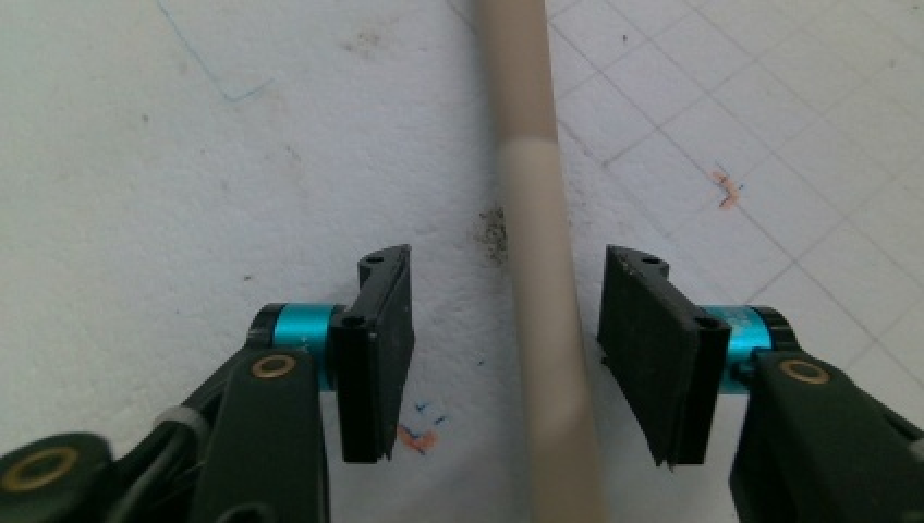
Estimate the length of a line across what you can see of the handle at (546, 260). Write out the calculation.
Real size ≈ 1.5 cm
Endpoints: (508, 265), (571, 258)
Size in the image = √((571 - 508)² + (265 - 258)²) = 63 px
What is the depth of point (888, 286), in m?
0.113
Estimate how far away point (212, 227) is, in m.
0.120
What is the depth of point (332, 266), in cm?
11.6
